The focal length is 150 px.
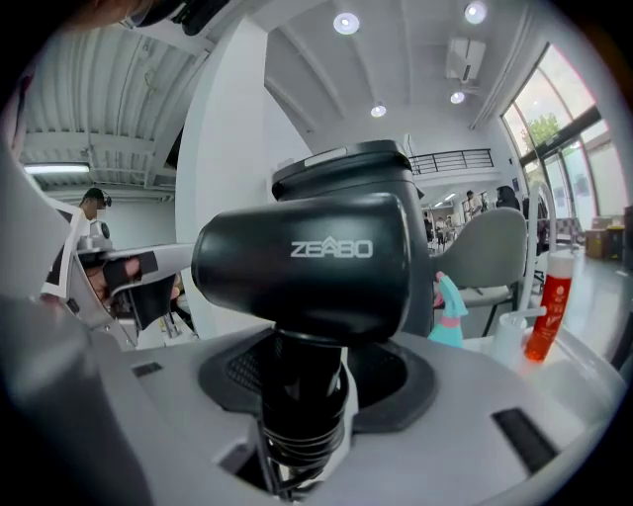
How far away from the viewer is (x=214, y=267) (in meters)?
0.090

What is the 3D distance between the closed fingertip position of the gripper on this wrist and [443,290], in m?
0.218

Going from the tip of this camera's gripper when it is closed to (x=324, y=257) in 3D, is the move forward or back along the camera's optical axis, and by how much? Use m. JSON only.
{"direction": "back", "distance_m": 0.034}

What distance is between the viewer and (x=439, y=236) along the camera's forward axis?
4937 millimetres

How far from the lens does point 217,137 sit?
0.995 feet

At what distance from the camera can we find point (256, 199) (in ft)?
1.405

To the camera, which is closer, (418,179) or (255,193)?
(255,193)

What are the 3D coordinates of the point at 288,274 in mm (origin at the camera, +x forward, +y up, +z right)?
(77, -12, -15)

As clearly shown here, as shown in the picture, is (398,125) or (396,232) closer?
(396,232)

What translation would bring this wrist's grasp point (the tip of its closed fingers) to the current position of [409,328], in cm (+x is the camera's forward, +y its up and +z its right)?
(28.5, -19.1, 30.1)

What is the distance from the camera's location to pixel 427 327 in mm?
393

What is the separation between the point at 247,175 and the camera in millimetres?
400

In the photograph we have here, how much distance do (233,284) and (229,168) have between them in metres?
0.404

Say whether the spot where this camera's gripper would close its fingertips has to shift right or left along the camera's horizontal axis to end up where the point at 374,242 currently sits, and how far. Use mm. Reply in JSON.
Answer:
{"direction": "right", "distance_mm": 35}

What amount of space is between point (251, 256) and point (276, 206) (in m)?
0.036

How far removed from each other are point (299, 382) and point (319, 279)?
0.282 feet

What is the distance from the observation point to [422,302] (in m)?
0.387

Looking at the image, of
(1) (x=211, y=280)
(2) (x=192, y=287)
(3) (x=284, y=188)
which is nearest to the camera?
(1) (x=211, y=280)

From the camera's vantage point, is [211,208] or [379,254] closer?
[379,254]

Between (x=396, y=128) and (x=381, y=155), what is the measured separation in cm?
614.7

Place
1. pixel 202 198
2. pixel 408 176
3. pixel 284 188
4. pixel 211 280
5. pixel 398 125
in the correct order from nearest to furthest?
pixel 211 280, pixel 202 198, pixel 408 176, pixel 284 188, pixel 398 125

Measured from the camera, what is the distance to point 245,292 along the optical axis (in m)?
0.085

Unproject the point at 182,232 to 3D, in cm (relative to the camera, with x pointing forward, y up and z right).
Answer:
(32.9, 5.0, -36.8)

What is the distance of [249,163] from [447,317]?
23.54 inches

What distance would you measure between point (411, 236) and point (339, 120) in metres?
6.507

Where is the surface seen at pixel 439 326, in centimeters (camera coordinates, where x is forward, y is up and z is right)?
(18.0, -11.9, 19.4)

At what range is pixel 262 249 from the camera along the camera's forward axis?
0.082 metres
